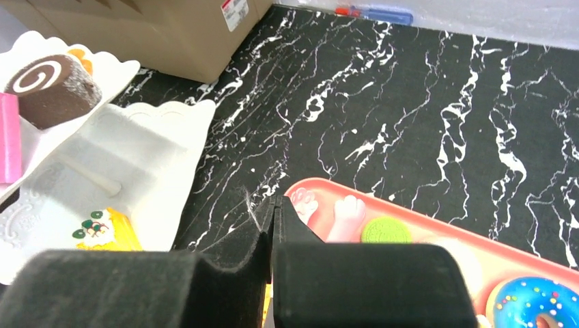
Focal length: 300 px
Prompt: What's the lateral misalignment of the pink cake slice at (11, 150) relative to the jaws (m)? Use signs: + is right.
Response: -0.192

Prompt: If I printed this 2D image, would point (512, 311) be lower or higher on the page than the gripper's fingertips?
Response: lower

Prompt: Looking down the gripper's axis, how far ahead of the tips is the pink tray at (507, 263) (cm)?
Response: 1.0

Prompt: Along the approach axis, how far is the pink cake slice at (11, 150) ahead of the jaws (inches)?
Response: 2.6

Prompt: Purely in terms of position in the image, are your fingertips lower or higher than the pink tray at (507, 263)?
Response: higher

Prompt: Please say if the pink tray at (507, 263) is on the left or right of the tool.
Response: right

